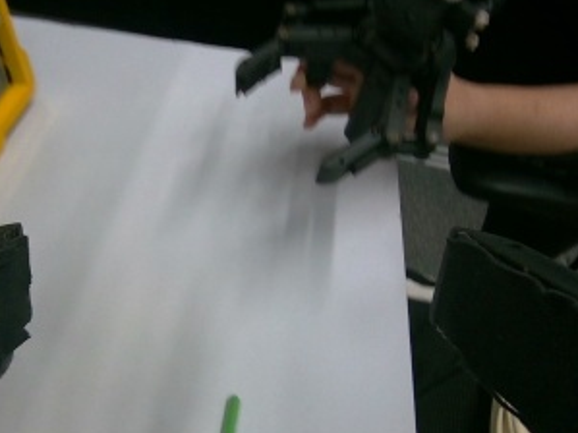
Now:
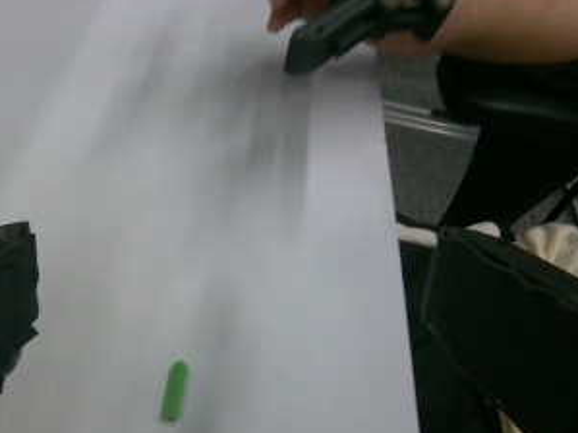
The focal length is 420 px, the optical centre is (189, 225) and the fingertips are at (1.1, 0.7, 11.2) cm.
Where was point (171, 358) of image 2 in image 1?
[227, 392]
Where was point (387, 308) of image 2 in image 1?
[395, 356]
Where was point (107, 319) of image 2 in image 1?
[178, 360]
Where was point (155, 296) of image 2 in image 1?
[214, 343]
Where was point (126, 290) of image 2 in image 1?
[192, 337]
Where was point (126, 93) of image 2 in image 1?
[188, 172]
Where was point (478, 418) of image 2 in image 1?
out of view
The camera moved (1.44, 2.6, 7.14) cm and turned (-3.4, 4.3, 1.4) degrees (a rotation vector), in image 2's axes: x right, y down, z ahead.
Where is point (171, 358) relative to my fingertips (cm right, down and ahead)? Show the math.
In image 1: (227, 392)
Lens distortion: small
Without the rotation = (227, 392) rotated by (3.4, -4.3, -1.4) degrees = (199, 363)
Shift in x = 199 - 171 = 28 px
Pixels from centre = 199 - 189 = 10 px
Depth = (focal length · move right - pixels from centre · move ahead) / shift = (420 · 1.44 - 10 · 7.14) / 28 = (604.8 - 71.4) / 28 = 533.4 / 28 = 19.1 cm
Right of the camera = (x - centre x) · depth / focal length = (171 - 189) · 19.1 / 420 = -0.8 cm
Down from the camera = (y - centre y) · depth / focal length = (358 - 225) · 19.1 / 420 = 6.0 cm
From the fingertips = (right, down, depth) - fingertips = (-0.8, 6.0, 19.1) - (1.1, 0.7, 11.2) = (-1.9, 5.3, 7.9) cm
If I closed now, would that point be between the fingertips? no
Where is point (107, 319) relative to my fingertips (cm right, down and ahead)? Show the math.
In image 1: (178, 360)
Lens distortion: small
Without the rotation = (178, 360) rotated by (3.4, -4.3, -1.4) degrees = (150, 334)
Shift in x = 150 - 107 = 43 px
Pixels from centre = 150 - 189 = -39 px
Depth = (focal length · move right - pixels from centre · move ahead) / shift = (420 · 1.44 - (-39) · 7.14) / 43 = (604.8 - (-278.46)) / 43 = 883.26 / 43 = 20.5 cm
Right of the camera = (x - centre x) · depth / focal length = (107 - 189) · 20.5 / 420 = -4.0 cm
Down from the camera = (y - centre y) · depth / focal length = (319 - 225) · 20.5 / 420 = 4.6 cm
From the fingertips = (right, down, depth) - fingertips = (-4.0, 4.6, 20.5) - (1.1, 0.7, 11.2) = (-5.1, 3.9, 9.3) cm
If I closed now, would that point be between the fingertips? no
